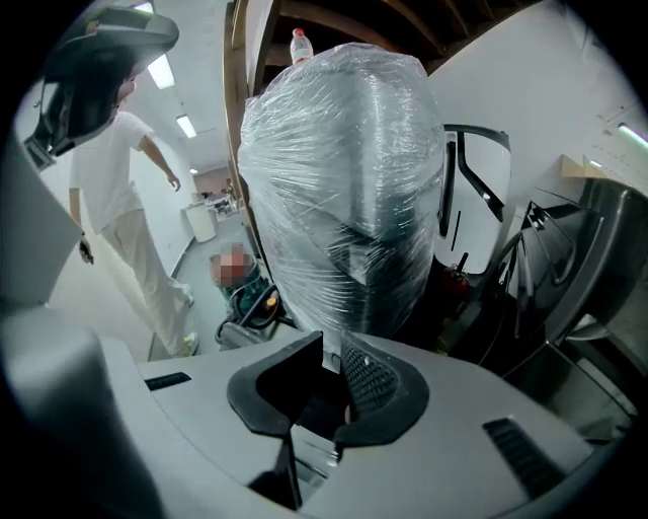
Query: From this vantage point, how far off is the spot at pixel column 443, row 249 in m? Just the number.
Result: 0.791
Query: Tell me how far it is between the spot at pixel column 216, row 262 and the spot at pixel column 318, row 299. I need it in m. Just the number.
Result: 0.764
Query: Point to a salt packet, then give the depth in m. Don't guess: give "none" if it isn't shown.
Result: none
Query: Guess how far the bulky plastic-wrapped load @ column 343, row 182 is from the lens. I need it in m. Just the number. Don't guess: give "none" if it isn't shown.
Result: 0.245
